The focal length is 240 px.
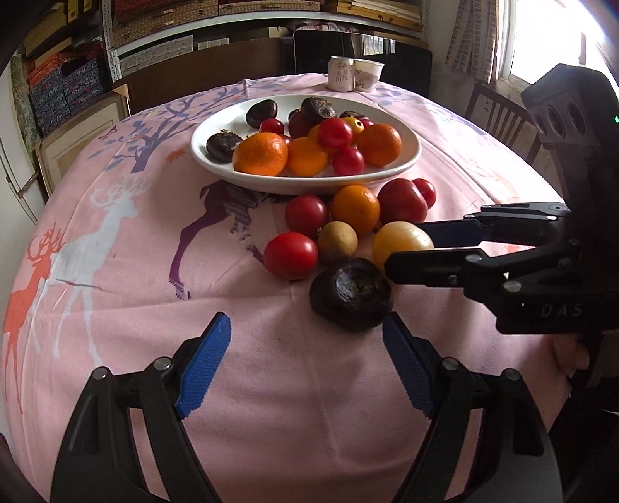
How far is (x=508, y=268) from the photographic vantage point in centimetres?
7.0

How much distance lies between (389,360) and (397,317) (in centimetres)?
3.2

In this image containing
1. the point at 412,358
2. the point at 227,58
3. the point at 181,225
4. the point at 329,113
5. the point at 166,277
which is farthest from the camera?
the point at 227,58

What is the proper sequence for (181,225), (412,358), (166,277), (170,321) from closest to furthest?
1. (412,358)
2. (170,321)
3. (166,277)
4. (181,225)

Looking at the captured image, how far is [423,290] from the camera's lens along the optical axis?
14.5 centimetres

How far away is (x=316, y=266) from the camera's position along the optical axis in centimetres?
15.5

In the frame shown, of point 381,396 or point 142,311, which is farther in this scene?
point 142,311

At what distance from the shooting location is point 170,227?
0.596ft

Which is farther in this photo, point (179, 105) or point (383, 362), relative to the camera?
point (179, 105)

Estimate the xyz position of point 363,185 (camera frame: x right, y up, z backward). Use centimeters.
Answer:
(4.3, 5.2, -17.0)

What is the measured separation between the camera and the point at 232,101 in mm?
420

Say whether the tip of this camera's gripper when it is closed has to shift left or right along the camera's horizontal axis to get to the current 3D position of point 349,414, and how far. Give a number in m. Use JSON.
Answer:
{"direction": "right", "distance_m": 0.022}

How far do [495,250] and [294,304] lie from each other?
18.1 centimetres

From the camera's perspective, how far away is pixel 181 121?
0.350 m

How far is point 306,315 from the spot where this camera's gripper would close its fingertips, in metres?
0.006

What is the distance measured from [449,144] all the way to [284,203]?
29.5 cm

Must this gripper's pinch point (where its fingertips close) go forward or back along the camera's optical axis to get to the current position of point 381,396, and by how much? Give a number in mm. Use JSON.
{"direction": "back", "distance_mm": 26}

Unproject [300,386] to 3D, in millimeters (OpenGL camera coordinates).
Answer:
(-3, -68, -110)

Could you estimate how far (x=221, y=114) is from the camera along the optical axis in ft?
0.859

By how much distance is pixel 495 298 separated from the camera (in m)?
0.072

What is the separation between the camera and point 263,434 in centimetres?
9.1

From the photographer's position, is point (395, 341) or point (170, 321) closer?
point (395, 341)

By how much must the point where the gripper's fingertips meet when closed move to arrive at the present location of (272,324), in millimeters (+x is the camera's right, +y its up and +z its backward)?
(-19, -5, -2)

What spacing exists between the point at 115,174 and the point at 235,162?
23.2cm

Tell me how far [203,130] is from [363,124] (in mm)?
186

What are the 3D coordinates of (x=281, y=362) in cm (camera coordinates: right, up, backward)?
(-1.3, -5.8, -11.8)

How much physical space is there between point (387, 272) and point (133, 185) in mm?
289
